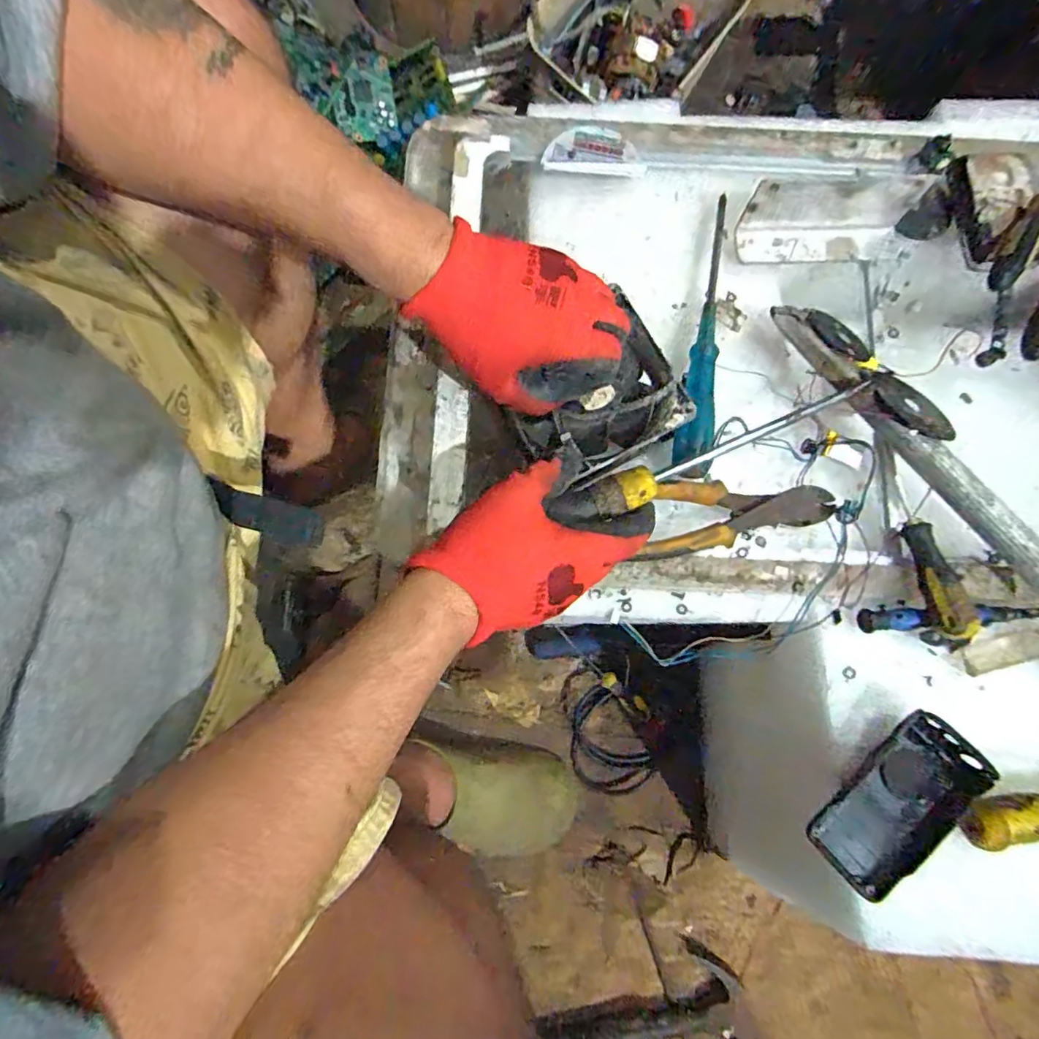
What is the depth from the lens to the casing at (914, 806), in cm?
36.4
